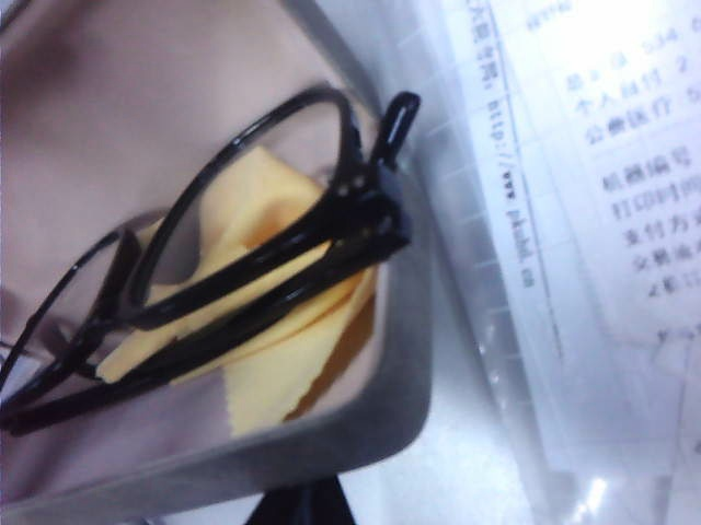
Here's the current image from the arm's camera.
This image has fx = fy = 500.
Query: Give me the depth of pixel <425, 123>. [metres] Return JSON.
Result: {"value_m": 0.109}
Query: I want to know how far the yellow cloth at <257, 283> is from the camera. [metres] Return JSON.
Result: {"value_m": 0.095}
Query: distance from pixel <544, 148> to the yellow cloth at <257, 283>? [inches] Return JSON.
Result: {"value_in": 2.4}
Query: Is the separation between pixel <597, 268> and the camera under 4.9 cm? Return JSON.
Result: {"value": false}
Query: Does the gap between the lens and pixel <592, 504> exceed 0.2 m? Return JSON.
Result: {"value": false}
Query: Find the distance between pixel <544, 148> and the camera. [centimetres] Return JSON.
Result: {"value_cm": 9.7}
